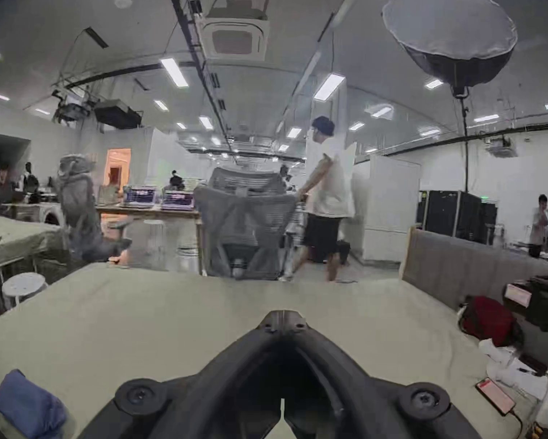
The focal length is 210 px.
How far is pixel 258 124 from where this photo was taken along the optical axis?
810.2 centimetres

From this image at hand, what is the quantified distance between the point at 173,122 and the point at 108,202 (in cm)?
682.3

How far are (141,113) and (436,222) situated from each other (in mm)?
9248

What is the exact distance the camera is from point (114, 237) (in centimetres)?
139.0

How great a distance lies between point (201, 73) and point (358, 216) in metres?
4.45

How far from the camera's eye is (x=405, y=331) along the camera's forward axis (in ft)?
1.99

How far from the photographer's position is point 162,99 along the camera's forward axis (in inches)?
242.33

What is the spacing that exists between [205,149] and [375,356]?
28.619 ft

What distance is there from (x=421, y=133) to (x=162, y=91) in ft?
33.43

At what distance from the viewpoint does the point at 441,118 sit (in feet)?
18.39

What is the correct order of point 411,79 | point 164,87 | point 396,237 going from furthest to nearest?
point 164,87 → point 411,79 → point 396,237

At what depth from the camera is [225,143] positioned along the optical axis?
8041 millimetres

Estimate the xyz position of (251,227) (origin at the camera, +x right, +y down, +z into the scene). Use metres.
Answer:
(-0.108, 0.040, 0.995)

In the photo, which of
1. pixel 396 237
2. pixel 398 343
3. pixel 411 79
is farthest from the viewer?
pixel 411 79

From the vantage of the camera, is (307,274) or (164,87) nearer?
(307,274)

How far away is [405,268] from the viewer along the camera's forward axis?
3.751 ft

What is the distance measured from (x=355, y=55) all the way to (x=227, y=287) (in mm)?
6104

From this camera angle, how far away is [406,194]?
298.4 cm

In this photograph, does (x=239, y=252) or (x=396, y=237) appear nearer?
(x=239, y=252)

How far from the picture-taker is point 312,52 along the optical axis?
4.26 meters

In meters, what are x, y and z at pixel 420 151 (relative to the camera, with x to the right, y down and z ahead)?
(5.745, -2.762, 6.544)

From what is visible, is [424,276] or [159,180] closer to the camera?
[424,276]

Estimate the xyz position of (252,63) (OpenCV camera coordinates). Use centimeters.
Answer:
(-69.3, -472.8, 512.2)
